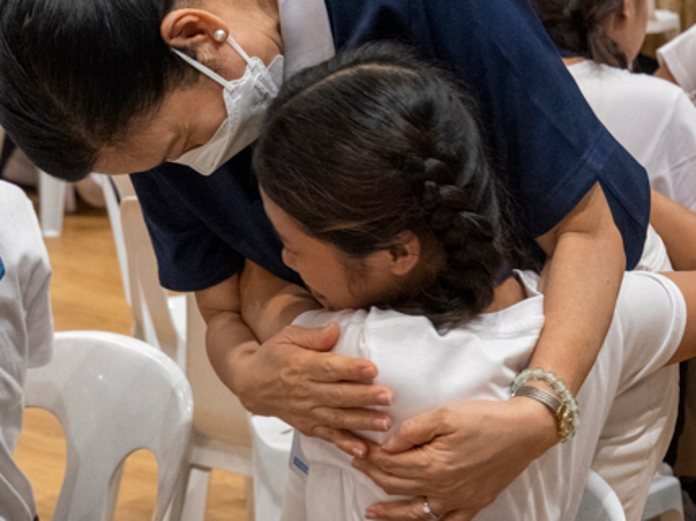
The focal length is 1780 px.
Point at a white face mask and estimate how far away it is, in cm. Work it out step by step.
Pixel: (239, 109)
Edges: (201, 174), (276, 55)
Size in pixels = sqrt((276 - 201)^2 + (174 - 55)^2) = 141 px
Real size ≈ 13.1 cm
Distance from the camera = focal length * real size / size in pixels = 1780 * 13.1 / 141 = 165.4 cm
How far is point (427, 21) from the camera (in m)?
1.658
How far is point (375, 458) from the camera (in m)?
1.595
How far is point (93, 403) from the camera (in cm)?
215.8
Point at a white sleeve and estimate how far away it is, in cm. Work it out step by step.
Pixel: (648, 323)
Edges: (638, 380), (656, 275)
Size in pixels = sqrt((656 - 638)^2 + (380 - 275)^2) = 107 px
Real size ≈ 10.6 cm
Distance from the camera = focal length * real size / size in pixels = 1780 * 10.6 / 107 = 176.3 cm
